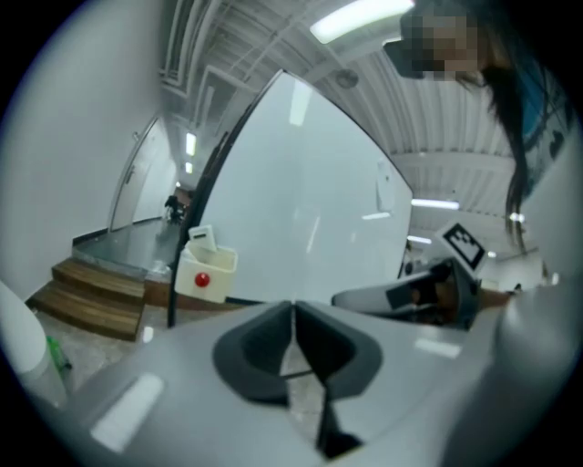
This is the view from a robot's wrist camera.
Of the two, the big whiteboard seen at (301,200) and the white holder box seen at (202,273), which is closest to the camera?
the white holder box
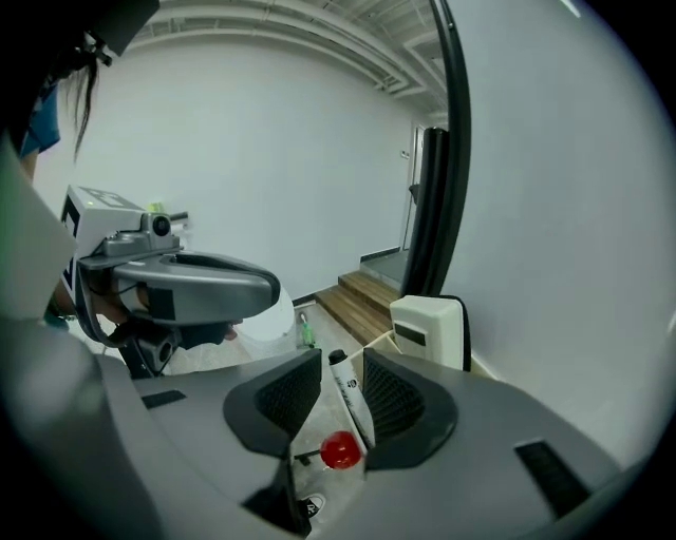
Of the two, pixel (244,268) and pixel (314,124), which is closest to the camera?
pixel (244,268)
